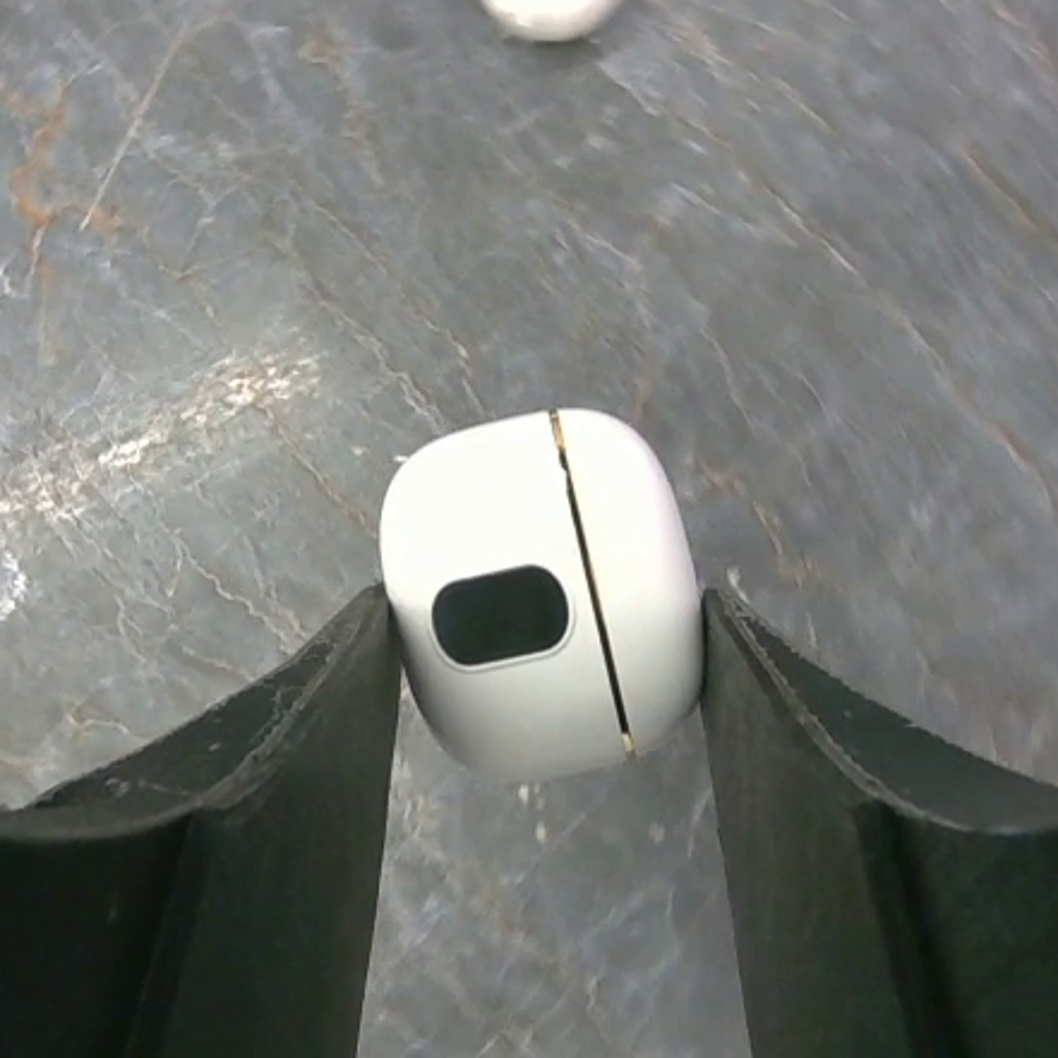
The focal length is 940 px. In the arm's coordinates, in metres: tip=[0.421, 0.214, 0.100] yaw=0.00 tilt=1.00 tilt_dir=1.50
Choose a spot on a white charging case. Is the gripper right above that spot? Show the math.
White charging case: pixel (540, 588)
Going straight down, the gripper lands at: (554, 615)
Error right in the image ≈ -0.003 m
Error up in the image ≈ 0.004 m
Image right, in the arm's axes = (cos(yaw), sin(yaw)) = (cos(0.00), sin(0.00)) = (1.000, 0.000)
Image up, in the arm's axes = (-sin(yaw), cos(yaw)) = (0.000, 1.000)
Move = error right * image right + error up * image up = -0.003 * (1.000, 0.000) + 0.004 * (0.000, 1.000) = (-0.003, 0.004) m
Target = tip + move = (0.421, 0.214) + (-0.003, 0.004) = (0.418, 0.218) m
Length of the move = sqrt((-0.003)^2 + 0.004^2) = 0.005 m
Lined up (within 0.02 m)? 0.005 < 0.02, so yes
